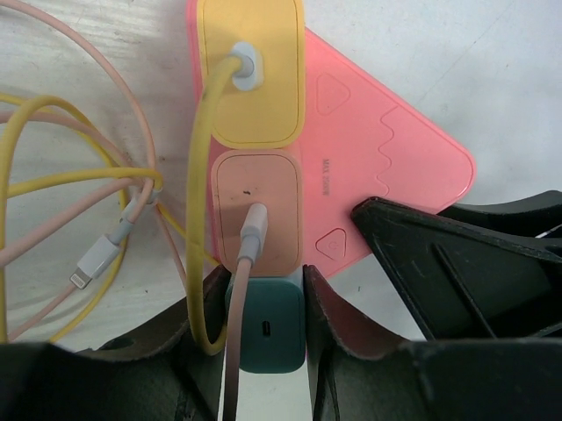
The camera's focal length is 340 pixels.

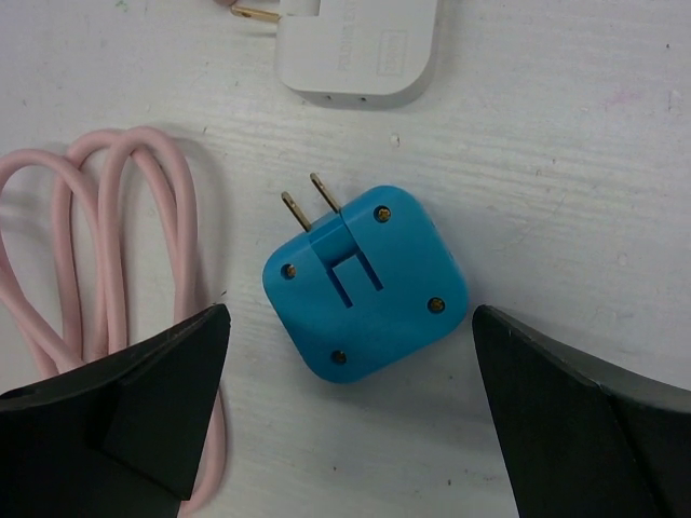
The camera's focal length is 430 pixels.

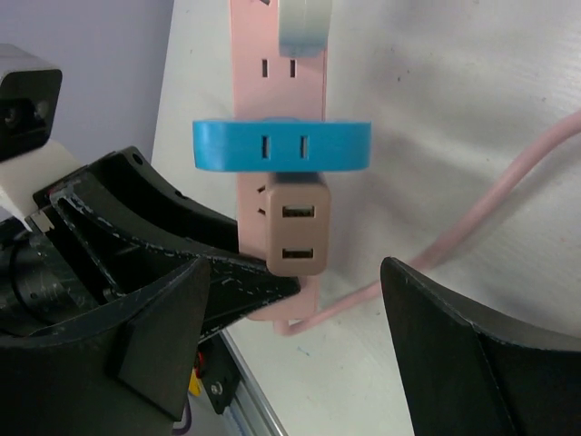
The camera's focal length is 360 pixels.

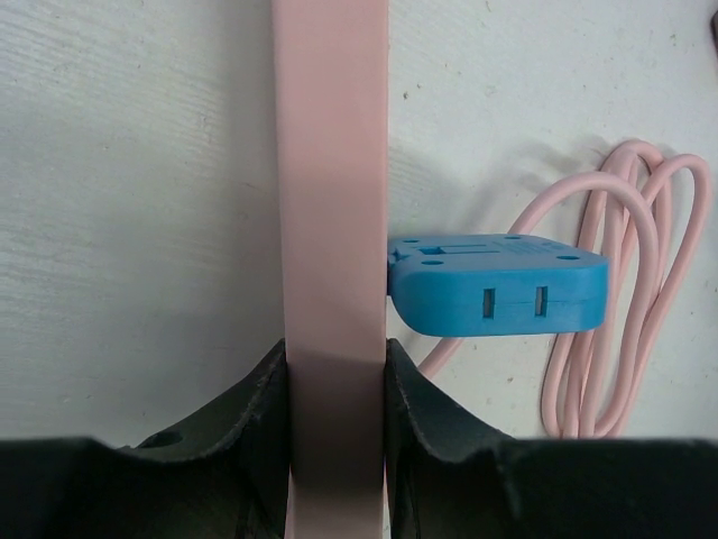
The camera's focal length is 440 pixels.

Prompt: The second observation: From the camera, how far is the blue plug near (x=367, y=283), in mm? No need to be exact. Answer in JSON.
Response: {"result_mm": 147}

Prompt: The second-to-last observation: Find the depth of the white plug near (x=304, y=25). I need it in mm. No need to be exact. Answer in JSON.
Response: {"result_mm": 115}

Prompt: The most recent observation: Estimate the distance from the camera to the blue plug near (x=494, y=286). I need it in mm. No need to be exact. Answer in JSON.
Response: {"result_mm": 101}

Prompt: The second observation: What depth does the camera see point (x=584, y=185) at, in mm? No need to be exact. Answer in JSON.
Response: {"result_mm": 142}

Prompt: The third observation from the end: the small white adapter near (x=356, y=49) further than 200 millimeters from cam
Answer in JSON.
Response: {"result": false}

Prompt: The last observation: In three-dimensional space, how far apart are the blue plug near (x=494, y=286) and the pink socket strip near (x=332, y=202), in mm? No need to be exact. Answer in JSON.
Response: {"result_mm": 43}

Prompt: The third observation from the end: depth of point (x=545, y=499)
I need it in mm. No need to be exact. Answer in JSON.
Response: {"result_mm": 93}

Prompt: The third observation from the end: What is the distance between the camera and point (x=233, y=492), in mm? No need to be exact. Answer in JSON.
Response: {"result_mm": 187}

